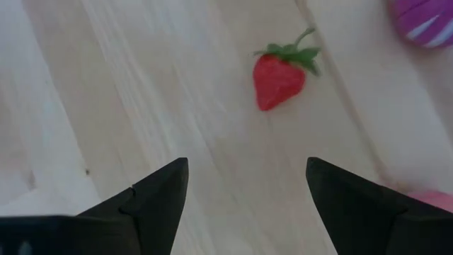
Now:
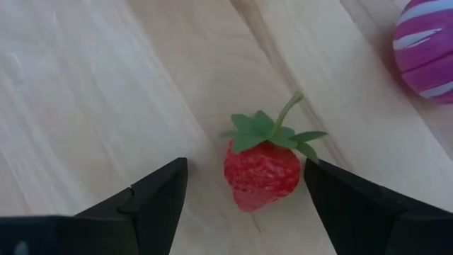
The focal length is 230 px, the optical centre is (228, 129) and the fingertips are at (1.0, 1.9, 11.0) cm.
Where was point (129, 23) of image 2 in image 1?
out of view
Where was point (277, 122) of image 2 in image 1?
[293, 45]
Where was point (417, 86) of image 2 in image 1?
[406, 30]
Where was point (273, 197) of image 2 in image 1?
[281, 98]
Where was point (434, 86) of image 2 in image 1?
[417, 25]
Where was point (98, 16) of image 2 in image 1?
out of view
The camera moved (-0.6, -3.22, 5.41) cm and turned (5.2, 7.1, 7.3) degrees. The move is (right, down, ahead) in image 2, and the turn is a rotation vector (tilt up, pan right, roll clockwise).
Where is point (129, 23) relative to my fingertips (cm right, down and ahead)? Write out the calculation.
Same point in image 1: out of view, so can't triangulate
Depth by eye ~ 11.6 cm
Right of the camera = (x - centre x) * depth / focal length = (129 - 228) * 11.6 / 230 = -5.0 cm
Down from the camera = (y - centre y) * depth / focal length = (23 - 129) * 11.6 / 230 = -5.3 cm
Offset = (right, down, depth) - fingertips = (-5.0, -5.3, 11.6) - (1.0, 1.9, 11.0) = (-6.0, -7.2, 0.6) cm
Would closing now pinch that exact spot? no
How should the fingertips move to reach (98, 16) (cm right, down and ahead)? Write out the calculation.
Same point in image 1: out of view, so can't triangulate
Depth by eye ~ 11.7 cm
Right of the camera = (x - centre x) * depth / focal length = (98 - 228) * 11.7 / 230 = -6.6 cm
Down from the camera = (y - centre y) * depth / focal length = (16 - 129) * 11.7 / 230 = -5.7 cm
Offset = (right, down, depth) - fingertips = (-6.6, -5.7, 11.7) - (1.0, 1.9, 11.0) = (-7.6, -7.6, 0.7) cm
Would closing now pinch that exact spot? no
